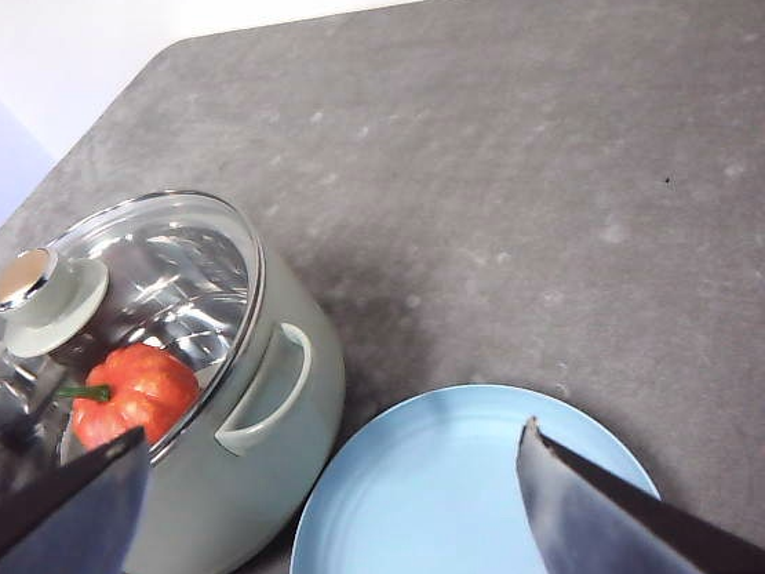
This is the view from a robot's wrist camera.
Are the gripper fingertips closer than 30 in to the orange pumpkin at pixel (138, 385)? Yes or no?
Yes
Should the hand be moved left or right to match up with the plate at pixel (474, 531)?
Right
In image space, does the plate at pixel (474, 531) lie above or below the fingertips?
Below
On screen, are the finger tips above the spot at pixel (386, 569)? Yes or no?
Yes
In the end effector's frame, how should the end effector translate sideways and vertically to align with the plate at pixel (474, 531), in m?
Right 0.079 m; down 0.163 m
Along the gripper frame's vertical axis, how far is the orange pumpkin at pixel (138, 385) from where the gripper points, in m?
Down 0.102 m
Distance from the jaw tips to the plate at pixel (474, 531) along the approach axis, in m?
Around 0.168 m
